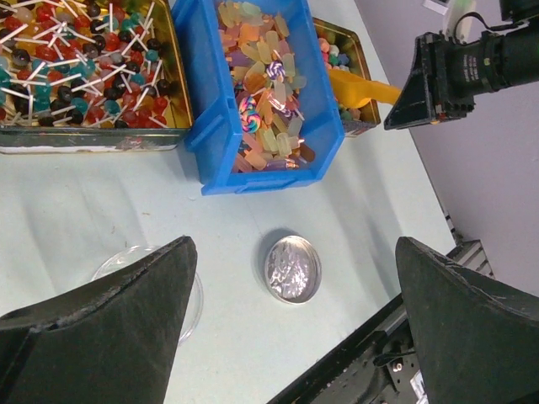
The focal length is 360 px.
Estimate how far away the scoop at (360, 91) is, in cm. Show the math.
Physical span ≈ 4.2 cm
Edge pixels: (355, 108), (364, 79)
Span in pixels = √((364 − 355)² + (108 − 79)²) = 30 px
Depth = focal length × physical span ÷ span in pixels = 360 × 4.2 ÷ 30 = 50.4 cm
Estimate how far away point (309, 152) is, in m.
0.462
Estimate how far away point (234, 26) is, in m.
0.426
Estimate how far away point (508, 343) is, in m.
0.070
